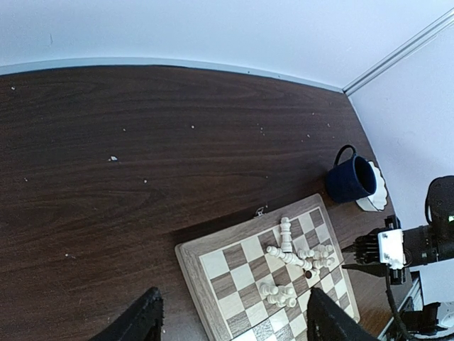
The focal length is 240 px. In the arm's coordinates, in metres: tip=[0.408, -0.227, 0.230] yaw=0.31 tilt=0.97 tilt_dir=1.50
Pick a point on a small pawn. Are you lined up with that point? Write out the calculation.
Small pawn: pixel (267, 289)
Spot straight below the gripper: (151, 286)
Gap right in the picture ≈ 0.155 m
Gap up in the picture ≈ 0.002 m
Picture right, in the arm's axes = (cos(yaw), sin(yaw)) = (cos(0.31), sin(0.31)) = (0.952, 0.305)
Picture up, in the arm's axes = (-sin(yaw), cos(yaw)) = (-0.305, 0.952)
Move = gap right * picture right + gap up * picture up = 0.155 * (0.952, 0.305) + 0.002 * (-0.305, 0.952) = (0.147, 0.049) m
Goal = tip + move = (0.408, -0.227) + (0.147, 0.049) = (0.555, -0.178) m
Length of the move = sqrt(0.147^2 + 0.049^2) = 0.155 m
Lined up (within 0.02 m)? 0.155 >= 0.02, so no
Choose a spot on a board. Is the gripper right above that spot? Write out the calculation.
Board: pixel (225, 264)
Spot straight below the gripper: (151, 286)
Gap right in the picture ≈ 0.090 m
Gap up in the picture ≈ 0.035 m
Picture right, in the arm's axes = (cos(yaw), sin(yaw)) = (cos(0.31), sin(0.31)) = (0.952, 0.305)
Picture up, in the arm's axes = (-sin(yaw), cos(yaw)) = (-0.305, 0.952)
Move = gap right * picture right + gap up * picture up = 0.090 * (0.952, 0.305) + 0.035 * (-0.305, 0.952) = (0.075, 0.061) m
Goal = tip + move = (0.408, -0.227) + (0.075, 0.061) = (0.483, -0.166) m
Length of the move = sqrt(0.075^2 + 0.061^2) = 0.097 m
Lined up (within 0.02 m)? 0.097 >= 0.02, so no
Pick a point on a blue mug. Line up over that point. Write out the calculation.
Blue mug: pixel (350, 181)
Spot straight below the gripper: (151, 286)
Gap right in the picture ≈ 0.336 m
Gap up in the picture ≈ 0.191 m
Picture right, in the arm's axes = (cos(yaw), sin(yaw)) = (cos(0.31), sin(0.31)) = (0.952, 0.305)
Picture up, in the arm's axes = (-sin(yaw), cos(yaw)) = (-0.305, 0.952)
Move = gap right * picture right + gap up * picture up = 0.336 * (0.952, 0.305) + 0.191 * (-0.305, 0.952) = (0.262, 0.284) m
Goal = tip + move = (0.408, -0.227) + (0.262, 0.284) = (0.670, 0.057) m
Length of the move = sqrt(0.262^2 + 0.284^2) = 0.386 m
Lined up before the move (within 0.02 m)? 0.386 >= 0.02, so no
